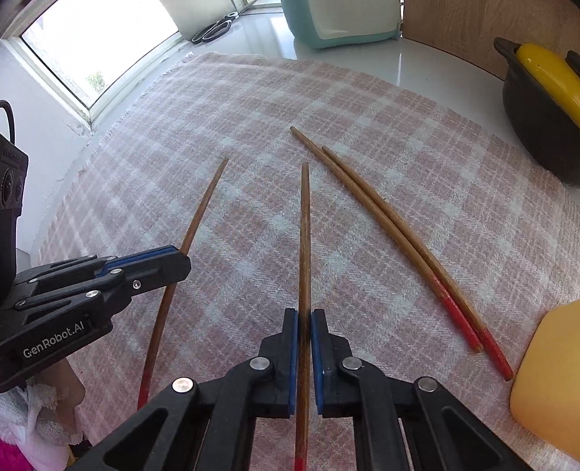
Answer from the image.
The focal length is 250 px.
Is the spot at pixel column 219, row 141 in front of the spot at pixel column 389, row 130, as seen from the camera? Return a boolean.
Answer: False
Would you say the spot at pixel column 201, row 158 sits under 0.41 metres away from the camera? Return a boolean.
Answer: True
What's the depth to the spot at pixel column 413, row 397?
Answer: 0.058 metres
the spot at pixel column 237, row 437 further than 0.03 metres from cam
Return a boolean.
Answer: True
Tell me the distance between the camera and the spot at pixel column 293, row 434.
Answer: 0.119 metres
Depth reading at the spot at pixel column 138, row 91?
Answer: 0.358 metres
